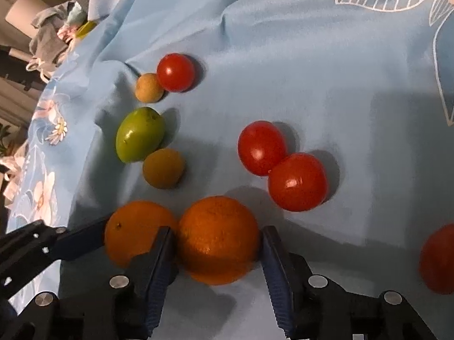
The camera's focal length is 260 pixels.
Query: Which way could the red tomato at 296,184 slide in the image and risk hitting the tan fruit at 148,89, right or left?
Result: Left
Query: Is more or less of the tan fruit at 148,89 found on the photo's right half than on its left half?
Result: Less
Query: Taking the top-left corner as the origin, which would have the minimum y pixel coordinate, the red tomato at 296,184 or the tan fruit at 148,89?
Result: The tan fruit
